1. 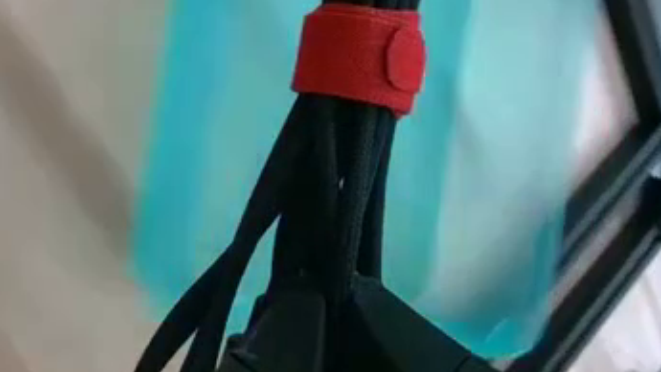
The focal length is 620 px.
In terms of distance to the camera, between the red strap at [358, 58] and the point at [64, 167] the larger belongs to the point at [64, 167].
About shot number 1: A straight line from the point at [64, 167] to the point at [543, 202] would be 11.3 in long.
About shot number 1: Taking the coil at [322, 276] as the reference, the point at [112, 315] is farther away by 5.7 in.
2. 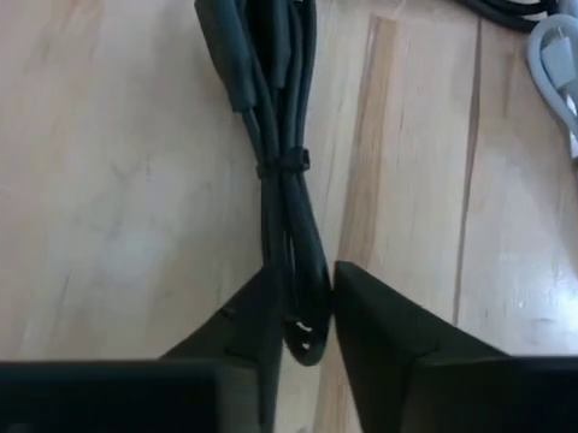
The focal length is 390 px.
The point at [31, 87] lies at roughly 4.5 in from the camera.
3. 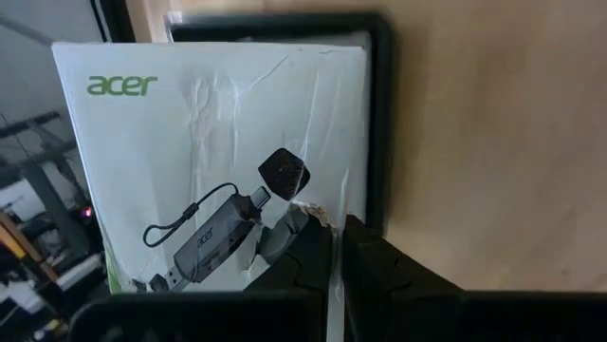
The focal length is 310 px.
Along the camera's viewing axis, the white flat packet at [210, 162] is 4.5 in out.
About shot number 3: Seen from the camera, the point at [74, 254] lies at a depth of 111.0 in.
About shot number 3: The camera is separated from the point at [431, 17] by 6.5 in.
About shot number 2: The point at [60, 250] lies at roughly 4.4 in from the camera.
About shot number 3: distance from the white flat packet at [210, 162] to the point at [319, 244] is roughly 2.2 in
